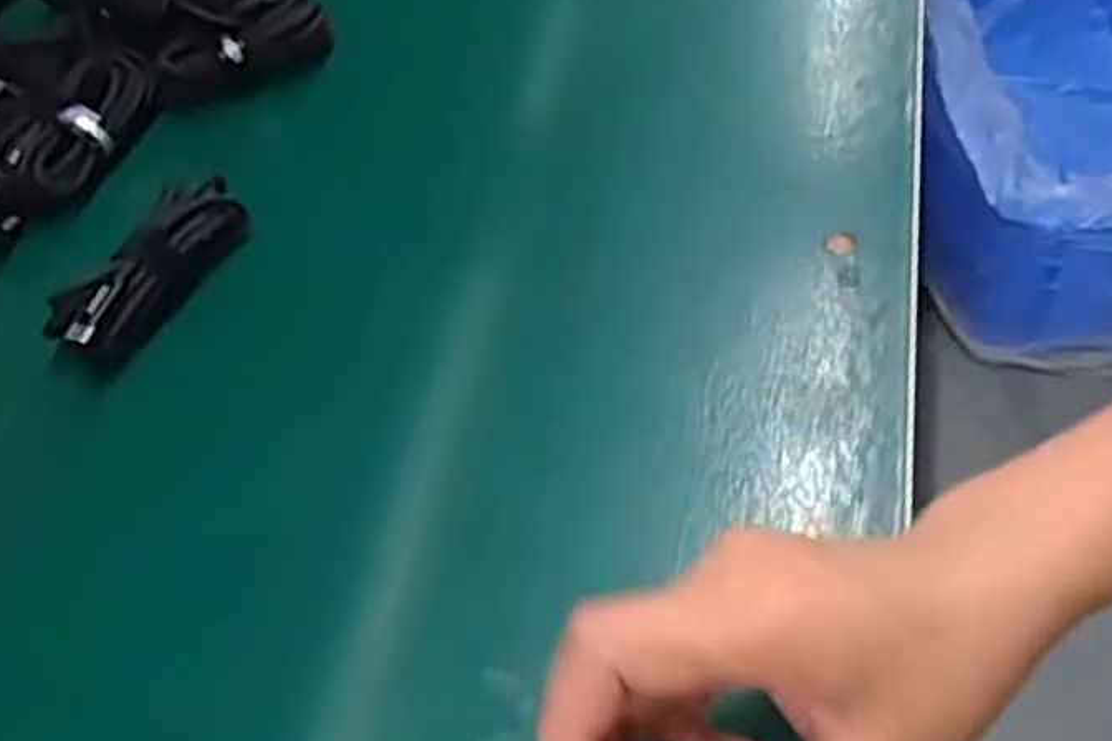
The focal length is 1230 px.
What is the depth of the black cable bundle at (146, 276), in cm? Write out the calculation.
Opposite edges: (59, 354), (232, 195)
Real size ~ 8.8 cm
Size in the image = sqrt((232 - 59)**2 + (354 - 195)**2) = 235 px
Distance from the camera = focal length * real size / size in the image = 1230 * 8.8 / 235 = 46.1 cm
